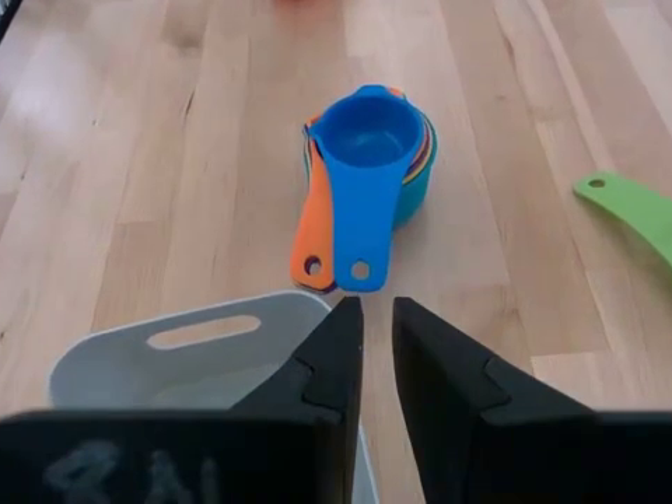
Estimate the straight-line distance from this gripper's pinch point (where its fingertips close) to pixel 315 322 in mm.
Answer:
121

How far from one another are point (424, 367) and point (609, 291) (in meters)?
0.252

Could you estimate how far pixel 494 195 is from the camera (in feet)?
1.069

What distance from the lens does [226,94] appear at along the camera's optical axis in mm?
411

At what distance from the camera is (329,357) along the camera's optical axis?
7.5 cm

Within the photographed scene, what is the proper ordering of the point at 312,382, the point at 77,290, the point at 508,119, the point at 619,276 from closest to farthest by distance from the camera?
the point at 312,382 < the point at 619,276 < the point at 77,290 < the point at 508,119

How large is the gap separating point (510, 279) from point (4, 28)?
0.596 m

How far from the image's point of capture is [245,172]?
0.361 metres

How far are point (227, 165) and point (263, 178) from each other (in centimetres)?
3.5

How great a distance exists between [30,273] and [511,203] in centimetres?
35.4

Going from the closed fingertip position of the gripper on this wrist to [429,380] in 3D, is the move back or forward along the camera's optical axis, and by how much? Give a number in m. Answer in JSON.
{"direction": "back", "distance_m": 0.030}

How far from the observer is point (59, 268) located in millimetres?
333

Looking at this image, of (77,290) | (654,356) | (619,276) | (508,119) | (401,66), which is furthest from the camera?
(401,66)

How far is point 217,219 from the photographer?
1.121 feet

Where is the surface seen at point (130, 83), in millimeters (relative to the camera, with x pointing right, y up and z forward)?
(-196, 161, 433)

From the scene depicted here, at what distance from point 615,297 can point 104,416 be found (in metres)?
0.309

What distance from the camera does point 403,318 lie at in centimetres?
9.6

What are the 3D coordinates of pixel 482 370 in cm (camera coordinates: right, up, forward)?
(2.3, -1.8, 7.1)

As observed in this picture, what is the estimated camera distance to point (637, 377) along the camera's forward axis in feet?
0.830

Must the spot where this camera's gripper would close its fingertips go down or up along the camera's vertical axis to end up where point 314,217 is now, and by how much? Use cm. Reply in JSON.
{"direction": "up", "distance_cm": 3.8}

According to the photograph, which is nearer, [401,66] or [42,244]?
[42,244]

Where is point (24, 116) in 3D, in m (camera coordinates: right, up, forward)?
(-0.295, 0.128, 0.426)

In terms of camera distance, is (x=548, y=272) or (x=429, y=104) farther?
(x=429, y=104)

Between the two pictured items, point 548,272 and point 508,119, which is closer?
point 548,272

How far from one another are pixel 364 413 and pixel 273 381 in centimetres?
20.7

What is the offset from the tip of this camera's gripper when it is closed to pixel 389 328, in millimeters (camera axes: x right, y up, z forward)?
(23, -29, 174)

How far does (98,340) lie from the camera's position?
0.712 ft
